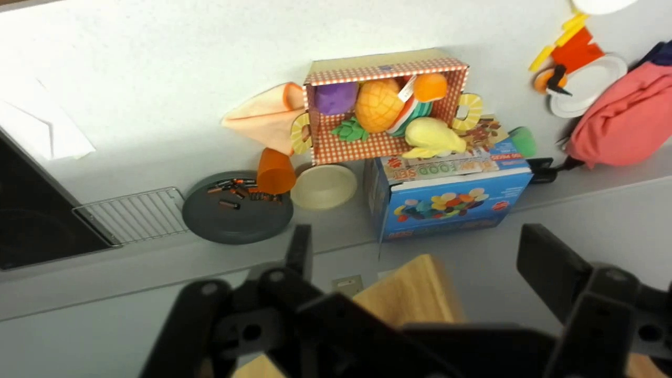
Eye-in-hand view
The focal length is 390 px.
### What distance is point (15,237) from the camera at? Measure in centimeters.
89.7 centimetres

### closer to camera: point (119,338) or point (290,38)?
point (290,38)

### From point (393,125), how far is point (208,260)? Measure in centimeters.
62.3 centimetres

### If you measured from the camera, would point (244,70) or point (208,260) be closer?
point (244,70)

